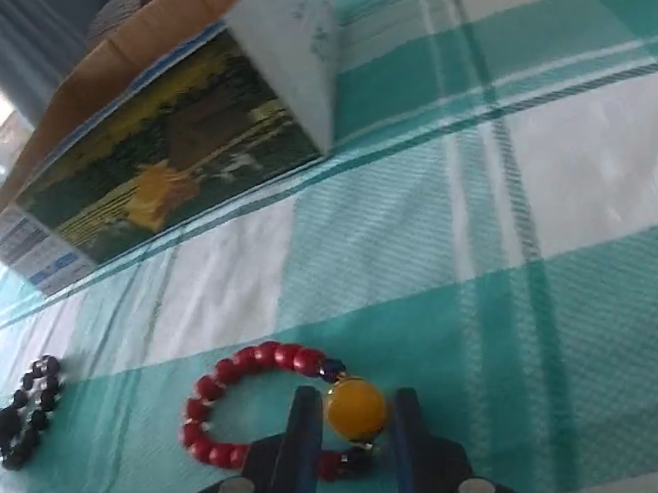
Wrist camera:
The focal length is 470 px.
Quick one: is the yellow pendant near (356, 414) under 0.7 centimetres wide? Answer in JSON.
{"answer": false}
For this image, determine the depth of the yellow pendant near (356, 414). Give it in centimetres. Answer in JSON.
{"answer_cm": 12.0}
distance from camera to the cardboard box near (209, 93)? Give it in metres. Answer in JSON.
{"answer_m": 0.188}
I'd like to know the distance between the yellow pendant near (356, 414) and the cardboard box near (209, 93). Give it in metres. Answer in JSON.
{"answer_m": 0.150}
